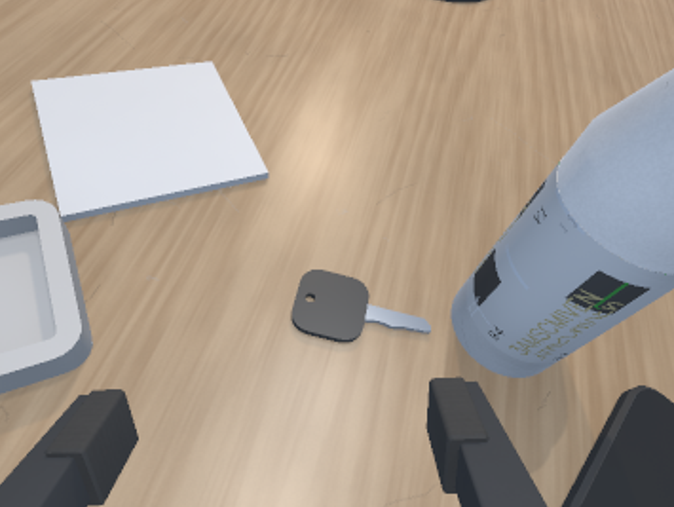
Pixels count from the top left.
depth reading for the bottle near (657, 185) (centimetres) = 9.4
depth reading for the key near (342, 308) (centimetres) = 16.6
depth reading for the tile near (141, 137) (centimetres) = 19.9
